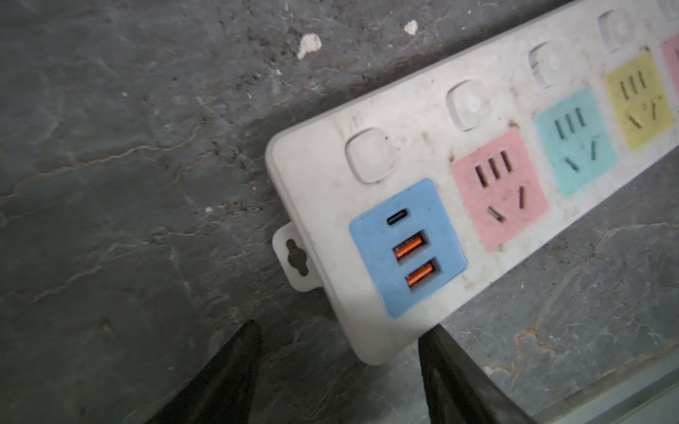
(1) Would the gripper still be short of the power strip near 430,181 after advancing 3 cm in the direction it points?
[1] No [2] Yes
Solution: [1] No
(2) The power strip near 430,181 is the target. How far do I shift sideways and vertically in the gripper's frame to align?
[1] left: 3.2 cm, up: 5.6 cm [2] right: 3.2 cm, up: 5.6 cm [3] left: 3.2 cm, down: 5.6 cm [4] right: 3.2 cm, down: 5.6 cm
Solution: [2] right: 3.2 cm, up: 5.6 cm
